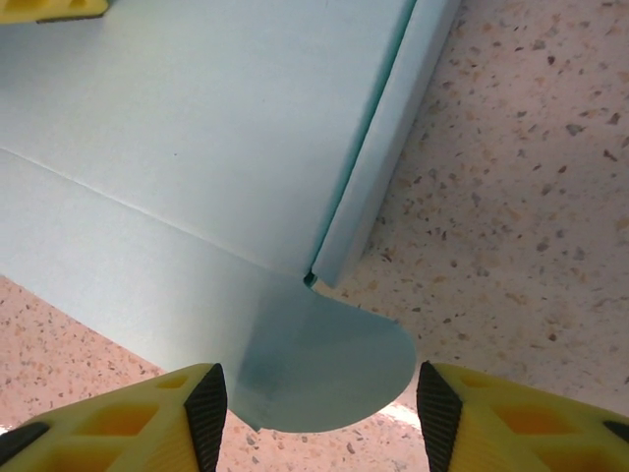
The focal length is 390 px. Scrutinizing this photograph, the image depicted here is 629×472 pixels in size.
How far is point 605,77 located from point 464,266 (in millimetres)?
66

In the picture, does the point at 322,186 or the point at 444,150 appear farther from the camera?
the point at 444,150

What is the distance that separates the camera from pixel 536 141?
113mm

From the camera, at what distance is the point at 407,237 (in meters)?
0.125

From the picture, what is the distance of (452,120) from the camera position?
119 millimetres

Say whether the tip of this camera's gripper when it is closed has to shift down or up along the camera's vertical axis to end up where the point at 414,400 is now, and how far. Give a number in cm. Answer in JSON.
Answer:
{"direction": "down", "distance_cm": 1.8}

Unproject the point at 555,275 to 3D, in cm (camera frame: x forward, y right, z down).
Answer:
(11.3, 7.1, 1.1)

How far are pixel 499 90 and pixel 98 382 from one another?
19.1 cm

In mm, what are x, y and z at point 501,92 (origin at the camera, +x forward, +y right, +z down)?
(115, 56, -44)

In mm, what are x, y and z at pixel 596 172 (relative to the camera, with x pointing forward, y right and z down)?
(108, 80, -19)

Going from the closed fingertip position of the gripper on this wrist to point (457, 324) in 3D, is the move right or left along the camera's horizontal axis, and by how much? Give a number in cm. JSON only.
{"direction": "right", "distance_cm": 4.3}

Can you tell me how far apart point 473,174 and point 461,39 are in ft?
0.137

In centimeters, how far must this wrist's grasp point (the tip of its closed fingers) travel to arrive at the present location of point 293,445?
6.3

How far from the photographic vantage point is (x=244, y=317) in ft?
0.327

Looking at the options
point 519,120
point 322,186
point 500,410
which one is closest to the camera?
point 500,410

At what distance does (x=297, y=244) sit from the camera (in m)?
0.093

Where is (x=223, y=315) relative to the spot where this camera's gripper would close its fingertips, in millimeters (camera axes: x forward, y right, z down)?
(8, -26, -15)

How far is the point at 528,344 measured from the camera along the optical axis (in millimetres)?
116

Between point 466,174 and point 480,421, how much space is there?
0.078 metres

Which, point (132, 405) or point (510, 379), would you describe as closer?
point (132, 405)

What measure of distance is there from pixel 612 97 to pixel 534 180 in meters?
0.029

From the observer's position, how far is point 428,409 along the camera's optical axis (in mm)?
85

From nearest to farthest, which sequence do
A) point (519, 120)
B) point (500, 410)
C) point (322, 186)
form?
point (500, 410)
point (322, 186)
point (519, 120)

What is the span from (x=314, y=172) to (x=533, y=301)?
7.7 centimetres

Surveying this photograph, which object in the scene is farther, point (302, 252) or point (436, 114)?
point (436, 114)

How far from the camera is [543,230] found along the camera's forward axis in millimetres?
113

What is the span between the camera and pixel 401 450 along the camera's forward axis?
0.128 m
